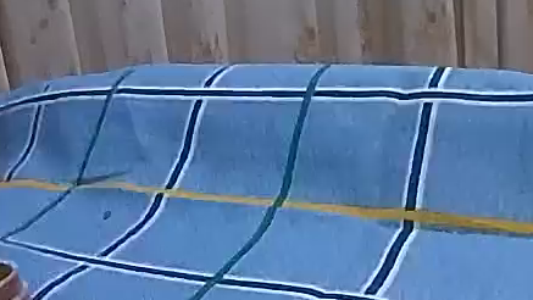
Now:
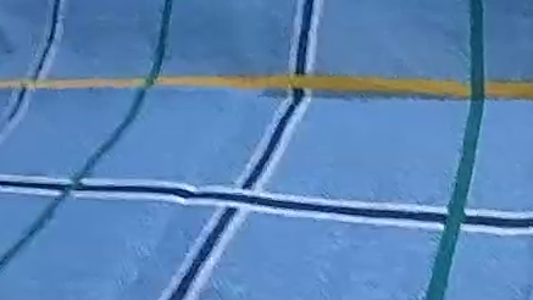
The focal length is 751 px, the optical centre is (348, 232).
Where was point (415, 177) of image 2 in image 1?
[508, 294]
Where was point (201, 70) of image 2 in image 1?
[325, 197]
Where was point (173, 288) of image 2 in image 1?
out of view
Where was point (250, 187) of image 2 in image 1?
[373, 293]
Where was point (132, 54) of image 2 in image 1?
[261, 177]
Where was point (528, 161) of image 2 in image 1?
out of view
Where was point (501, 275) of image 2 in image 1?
out of view
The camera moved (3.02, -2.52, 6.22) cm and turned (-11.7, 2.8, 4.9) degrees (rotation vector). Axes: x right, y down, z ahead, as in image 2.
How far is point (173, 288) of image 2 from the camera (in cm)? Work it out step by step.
Same point in image 1: out of view, so can't triangulate
Depth ≈ 23.2 cm
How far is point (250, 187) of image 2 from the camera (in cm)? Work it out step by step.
Same point in image 1: (373, 293)
Lens distortion: small
With the camera's turn undone = (373, 293) rotated by (11.7, -2.8, -4.9) degrees = (335, 138)
Disparity in x = 335 - 250 = 85 px
Pixels from centre = 335 - 348 = -13 px
Depth = (focal length × move right - pixels from centre × move ahead) / disparity = (751 × 3.02 - (-13) × 6.22) / 85 = (2268.02 - (-80.86)) / 85 = 2348.88 / 85 = 27.6 cm
